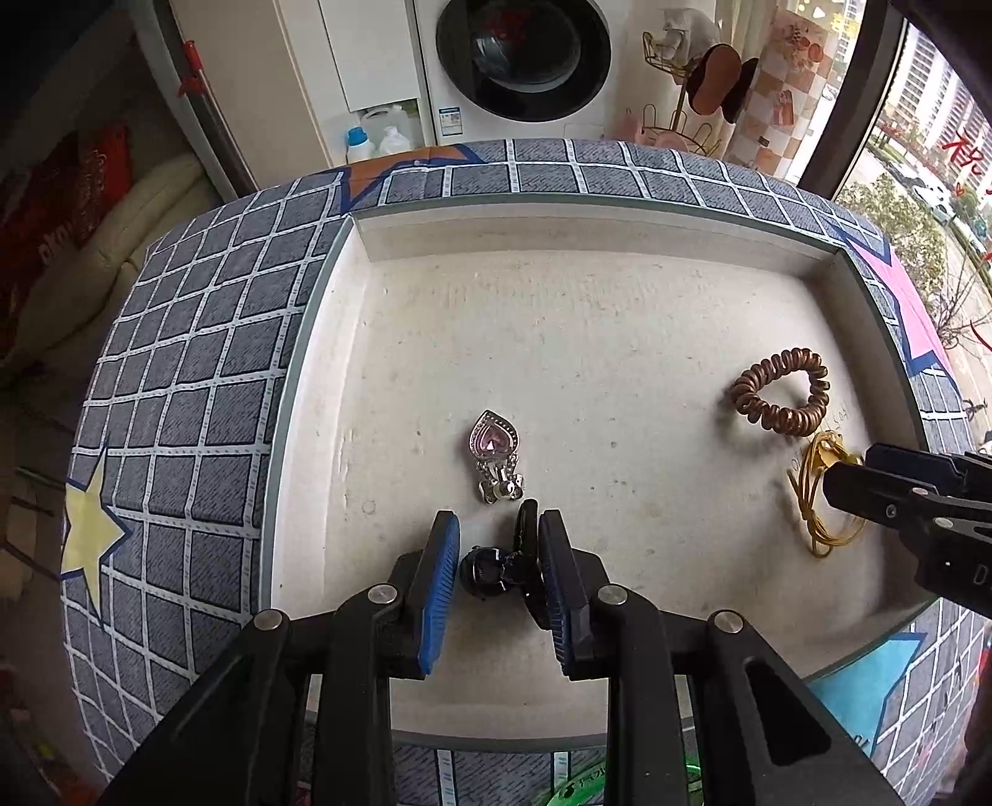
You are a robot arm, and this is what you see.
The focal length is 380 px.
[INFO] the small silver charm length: 3 centimeters
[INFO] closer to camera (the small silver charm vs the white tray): The small silver charm
